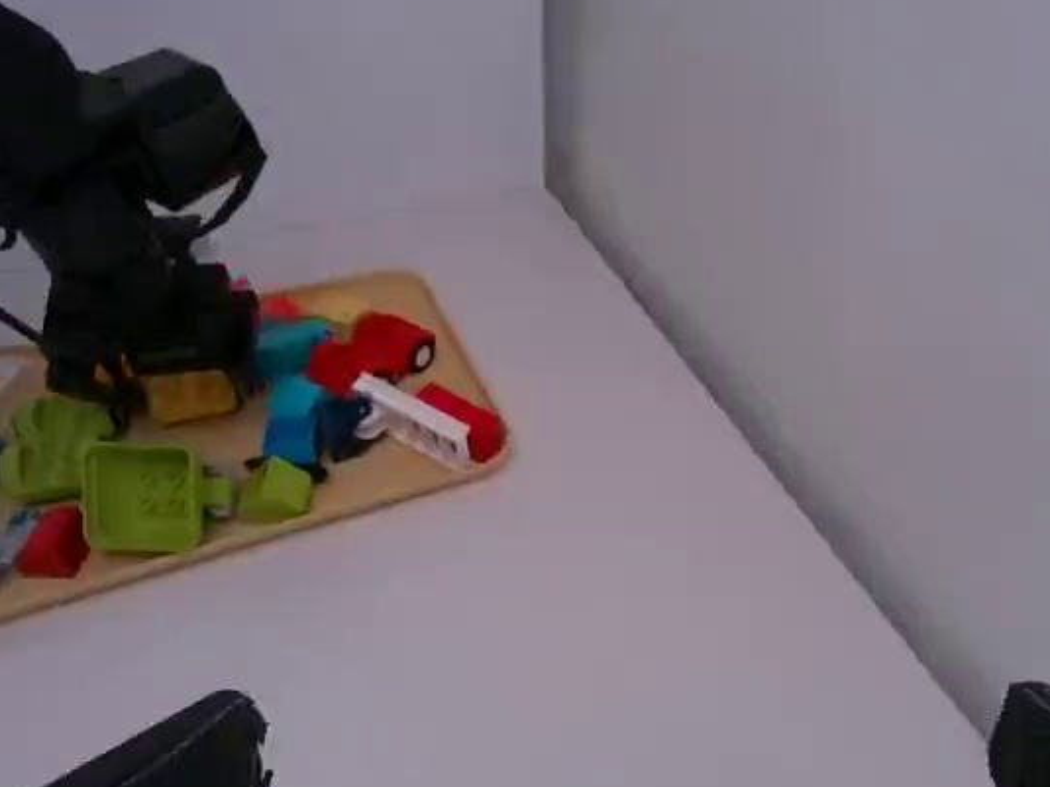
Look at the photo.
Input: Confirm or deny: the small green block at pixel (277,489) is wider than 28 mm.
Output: Yes.
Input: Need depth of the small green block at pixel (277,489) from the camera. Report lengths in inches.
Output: Approx. 19.2 in.
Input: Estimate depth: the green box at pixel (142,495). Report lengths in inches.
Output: Approx. 18.6 in.
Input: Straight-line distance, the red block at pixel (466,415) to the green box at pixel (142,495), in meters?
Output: Approx. 0.205 m.
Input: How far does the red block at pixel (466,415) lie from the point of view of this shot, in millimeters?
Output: Approx. 537 mm.
